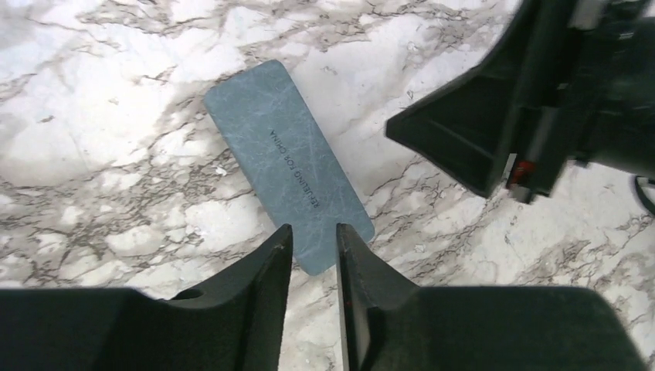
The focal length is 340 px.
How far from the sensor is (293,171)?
0.254m

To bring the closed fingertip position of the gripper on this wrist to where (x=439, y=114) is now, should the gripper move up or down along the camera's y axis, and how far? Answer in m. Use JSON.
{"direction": "up", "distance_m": 0.060}

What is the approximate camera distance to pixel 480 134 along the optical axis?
173mm

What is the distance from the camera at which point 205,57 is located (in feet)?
0.888

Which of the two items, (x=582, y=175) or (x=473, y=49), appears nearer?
(x=473, y=49)

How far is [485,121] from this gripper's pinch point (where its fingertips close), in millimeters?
101

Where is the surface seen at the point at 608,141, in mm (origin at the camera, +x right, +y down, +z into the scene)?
(112, -19, 133)

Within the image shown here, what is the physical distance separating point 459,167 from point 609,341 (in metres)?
0.165

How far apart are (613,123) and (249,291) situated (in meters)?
0.148

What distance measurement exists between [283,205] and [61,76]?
191 millimetres

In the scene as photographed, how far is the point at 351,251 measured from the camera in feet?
0.354

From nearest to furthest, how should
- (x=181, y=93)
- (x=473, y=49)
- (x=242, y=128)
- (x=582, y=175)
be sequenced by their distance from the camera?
(x=242, y=128) → (x=181, y=93) → (x=473, y=49) → (x=582, y=175)

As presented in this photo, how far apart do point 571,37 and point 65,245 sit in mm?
328

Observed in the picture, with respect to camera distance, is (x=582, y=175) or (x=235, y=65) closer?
(x=235, y=65)

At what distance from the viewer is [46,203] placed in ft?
0.799

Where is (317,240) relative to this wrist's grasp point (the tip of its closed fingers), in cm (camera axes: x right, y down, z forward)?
(-0.3, 2.1, 10.9)

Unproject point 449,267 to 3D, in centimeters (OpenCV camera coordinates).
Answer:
(11.6, 7.6, 32.6)

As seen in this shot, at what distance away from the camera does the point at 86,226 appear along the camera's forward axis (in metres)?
0.250

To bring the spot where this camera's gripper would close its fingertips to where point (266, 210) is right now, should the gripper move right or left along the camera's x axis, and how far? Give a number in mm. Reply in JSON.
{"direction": "left", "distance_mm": 42}

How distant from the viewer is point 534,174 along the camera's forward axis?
15.2 cm

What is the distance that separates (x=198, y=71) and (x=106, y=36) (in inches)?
2.74

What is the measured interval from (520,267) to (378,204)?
17.2cm

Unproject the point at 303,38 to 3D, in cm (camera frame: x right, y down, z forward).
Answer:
(-2.3, -13.2, 29.0)

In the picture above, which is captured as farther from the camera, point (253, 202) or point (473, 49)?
point (473, 49)

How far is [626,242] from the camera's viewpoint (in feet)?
1.255

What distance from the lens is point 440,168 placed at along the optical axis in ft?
0.635

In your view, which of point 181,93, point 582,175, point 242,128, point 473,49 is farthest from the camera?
point 582,175
